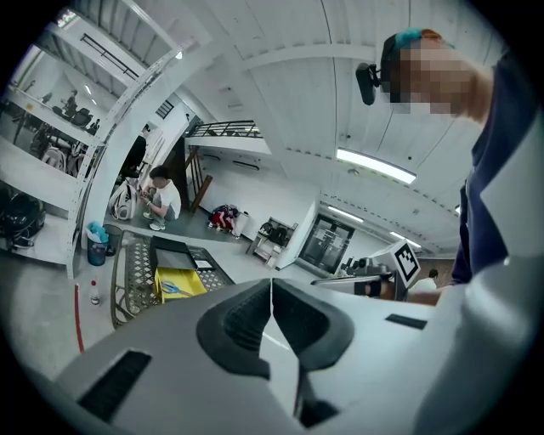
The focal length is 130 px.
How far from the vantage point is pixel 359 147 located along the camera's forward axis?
1.745m

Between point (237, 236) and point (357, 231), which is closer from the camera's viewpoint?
point (237, 236)

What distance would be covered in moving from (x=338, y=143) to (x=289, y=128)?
0.962 meters

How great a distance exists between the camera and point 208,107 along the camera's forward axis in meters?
5.127

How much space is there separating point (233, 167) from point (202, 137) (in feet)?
6.229

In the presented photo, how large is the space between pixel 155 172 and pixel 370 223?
6.115 metres

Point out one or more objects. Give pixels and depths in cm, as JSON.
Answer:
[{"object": "scissors", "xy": [174, 286], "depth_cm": 42.5}]

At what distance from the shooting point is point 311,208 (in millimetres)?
3799

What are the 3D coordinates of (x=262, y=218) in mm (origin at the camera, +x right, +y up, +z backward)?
(-305, -97, -4027)

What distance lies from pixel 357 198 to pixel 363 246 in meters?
2.786

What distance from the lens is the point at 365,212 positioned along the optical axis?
372.4 cm

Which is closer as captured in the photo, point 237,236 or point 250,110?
point 250,110

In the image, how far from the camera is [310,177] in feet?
11.827

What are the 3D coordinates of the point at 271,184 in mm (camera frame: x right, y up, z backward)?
(-10, 1035, -4202)

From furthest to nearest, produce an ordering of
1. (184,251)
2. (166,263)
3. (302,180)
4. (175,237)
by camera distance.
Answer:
(302,180) → (175,237) → (184,251) → (166,263)

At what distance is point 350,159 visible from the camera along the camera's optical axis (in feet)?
5.390

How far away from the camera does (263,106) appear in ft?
5.981

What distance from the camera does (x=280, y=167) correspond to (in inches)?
154.55
